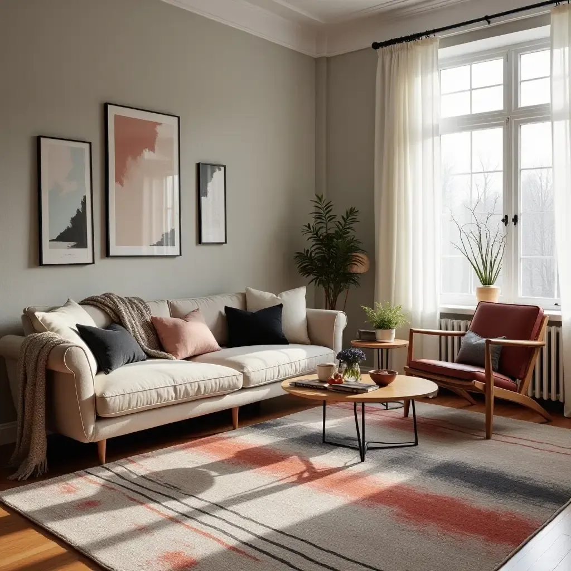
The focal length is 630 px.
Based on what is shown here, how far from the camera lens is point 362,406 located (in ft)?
11.2

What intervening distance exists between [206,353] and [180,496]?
4.95 feet

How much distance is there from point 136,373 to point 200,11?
306cm

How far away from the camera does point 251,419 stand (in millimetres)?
4516

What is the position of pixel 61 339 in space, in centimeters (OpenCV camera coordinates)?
(-119, 29, 337)

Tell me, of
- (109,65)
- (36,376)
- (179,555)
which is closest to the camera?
(179,555)

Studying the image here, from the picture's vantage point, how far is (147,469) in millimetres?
3373

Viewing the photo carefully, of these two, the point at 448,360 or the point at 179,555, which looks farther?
the point at 448,360

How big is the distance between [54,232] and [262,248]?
2044mm

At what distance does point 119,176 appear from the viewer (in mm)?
4520

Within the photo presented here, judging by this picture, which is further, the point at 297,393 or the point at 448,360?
the point at 448,360

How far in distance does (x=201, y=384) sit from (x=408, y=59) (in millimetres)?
3408

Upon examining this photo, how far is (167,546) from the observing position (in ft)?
8.13

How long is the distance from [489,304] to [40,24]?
364 centimetres

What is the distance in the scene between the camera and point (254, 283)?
5.66m

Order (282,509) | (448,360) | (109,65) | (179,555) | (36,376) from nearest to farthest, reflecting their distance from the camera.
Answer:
(179,555) → (282,509) → (36,376) → (109,65) → (448,360)

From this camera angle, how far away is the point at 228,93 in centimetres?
534

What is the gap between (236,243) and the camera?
548 centimetres

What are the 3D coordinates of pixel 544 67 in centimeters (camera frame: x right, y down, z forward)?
(206, -173, 502)

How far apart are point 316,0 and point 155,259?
2598 millimetres

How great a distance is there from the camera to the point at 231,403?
13.3ft

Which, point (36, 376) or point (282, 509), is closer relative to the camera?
point (282, 509)

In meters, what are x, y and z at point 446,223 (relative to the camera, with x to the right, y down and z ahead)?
(1.43, -0.54, 5.59)
